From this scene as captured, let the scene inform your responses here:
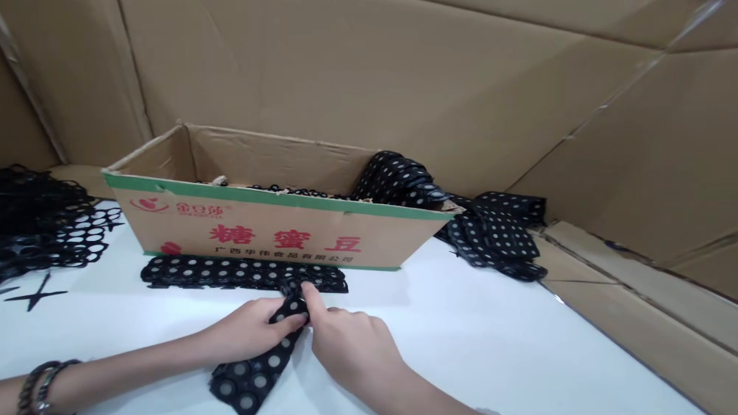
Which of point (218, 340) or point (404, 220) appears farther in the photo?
point (404, 220)

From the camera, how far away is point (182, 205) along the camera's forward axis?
0.210m

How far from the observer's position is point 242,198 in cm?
22.6

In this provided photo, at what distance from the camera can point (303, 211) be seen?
0.260 m

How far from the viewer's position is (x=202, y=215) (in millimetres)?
226

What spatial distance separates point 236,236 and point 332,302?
17.2cm

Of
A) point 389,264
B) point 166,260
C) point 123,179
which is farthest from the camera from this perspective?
point 389,264

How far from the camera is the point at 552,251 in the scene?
0.671 metres

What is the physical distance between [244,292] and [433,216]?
27.2 centimetres

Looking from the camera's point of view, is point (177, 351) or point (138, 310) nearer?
point (177, 351)

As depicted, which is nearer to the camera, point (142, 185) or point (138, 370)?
point (138, 370)

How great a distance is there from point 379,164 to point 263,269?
339 mm

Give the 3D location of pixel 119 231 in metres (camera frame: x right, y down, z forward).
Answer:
(-0.389, 0.044, 0.266)

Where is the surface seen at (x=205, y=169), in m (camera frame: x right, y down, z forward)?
(-0.348, -0.118, 0.445)

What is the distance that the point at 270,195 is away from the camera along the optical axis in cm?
23.3

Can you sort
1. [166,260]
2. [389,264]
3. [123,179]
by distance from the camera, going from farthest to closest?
[389,264]
[166,260]
[123,179]

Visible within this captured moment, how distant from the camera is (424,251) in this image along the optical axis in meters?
0.507

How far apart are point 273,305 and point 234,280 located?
90mm

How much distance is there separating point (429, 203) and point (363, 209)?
4.79 inches

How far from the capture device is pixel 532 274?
503mm

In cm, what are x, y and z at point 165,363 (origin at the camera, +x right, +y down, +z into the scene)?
(-14.7, 15.8, 12.2)

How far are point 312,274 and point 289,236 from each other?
89 mm

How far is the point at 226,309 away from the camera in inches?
8.87
